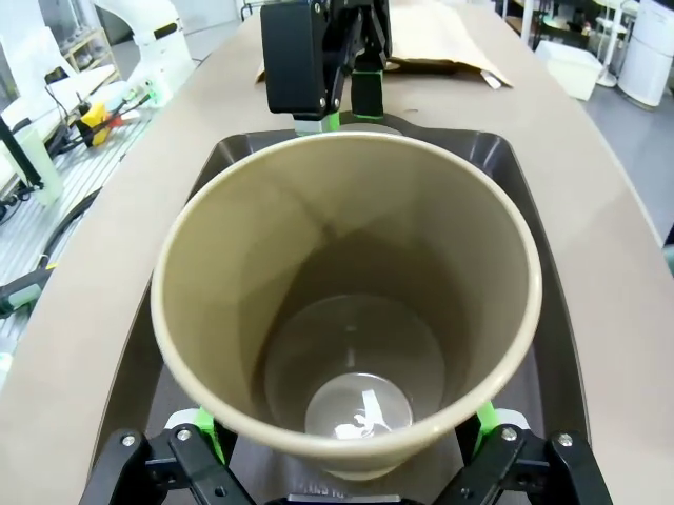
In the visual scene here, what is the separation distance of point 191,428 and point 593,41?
3271 mm

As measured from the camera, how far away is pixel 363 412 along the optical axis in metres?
0.168

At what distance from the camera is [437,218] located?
111 millimetres

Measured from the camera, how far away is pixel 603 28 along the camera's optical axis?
196.5cm

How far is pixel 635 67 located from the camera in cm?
185.3

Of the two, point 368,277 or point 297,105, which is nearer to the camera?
point 368,277

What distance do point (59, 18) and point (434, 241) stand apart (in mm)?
3624

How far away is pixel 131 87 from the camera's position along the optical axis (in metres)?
0.752

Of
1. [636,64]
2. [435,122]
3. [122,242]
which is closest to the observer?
[122,242]

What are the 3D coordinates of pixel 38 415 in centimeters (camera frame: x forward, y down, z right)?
(21.6, 12.1, -23.9)

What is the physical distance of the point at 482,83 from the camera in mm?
463

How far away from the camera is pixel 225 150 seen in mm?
360

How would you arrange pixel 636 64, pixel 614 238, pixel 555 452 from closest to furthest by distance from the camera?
1. pixel 555 452
2. pixel 614 238
3. pixel 636 64

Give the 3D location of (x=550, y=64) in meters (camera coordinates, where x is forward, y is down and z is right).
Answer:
(1.966, -1.264, 1.339)

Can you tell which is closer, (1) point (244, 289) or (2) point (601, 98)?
(1) point (244, 289)

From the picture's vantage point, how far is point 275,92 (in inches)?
6.67

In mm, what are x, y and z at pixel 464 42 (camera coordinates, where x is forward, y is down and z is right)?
(542, -366, 206)

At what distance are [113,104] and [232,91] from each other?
1.816 feet

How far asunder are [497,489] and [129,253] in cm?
33.9

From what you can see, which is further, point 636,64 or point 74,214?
point 636,64

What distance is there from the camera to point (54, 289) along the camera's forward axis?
0.294m

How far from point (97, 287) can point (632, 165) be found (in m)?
2.337

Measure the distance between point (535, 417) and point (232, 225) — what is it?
8.02 inches
